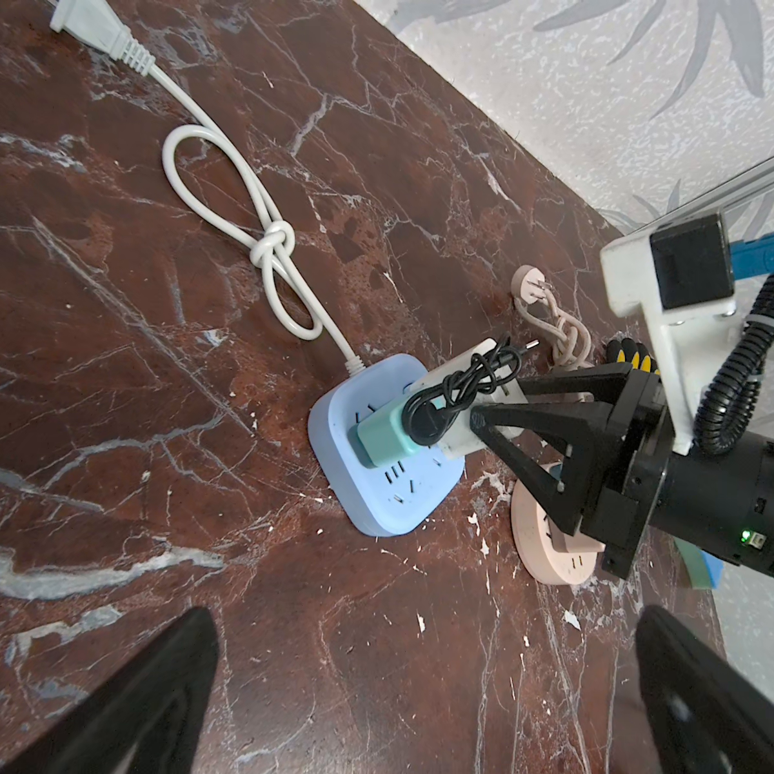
> Give the horizontal offset in the image from the fingertips to the pale blue power strip located at <387, 495>. In centimetres, please. Use a full sentence.
For the fingers to line up with the pale blue power strip located at <387, 495>, the hand should shift 2 cm left.
> Give the horizontal offset in the image from the fingertips to the teal plug located at <387, 444>. In centimetres, please. Use a full sentence.
For the fingers to line up with the teal plug located at <387, 444>, the hand should shift 2 cm left.
> How far does the hand have to reach forward to get level with the teal plug located at <387, 444> in centimetres? Use a full sentence.
Projected onto the approach axis, the distance from the fingertips to the teal plug located at <387, 444> comes to 13 cm.
> How much more must the gripper move forward for its fingers to be level with the pale blue power strip located at <387, 495> in centimetres? Use a full sentence.
Looking down the gripper's axis, the fingertips are behind the pale blue power strip located at <387, 495> by 15 cm.
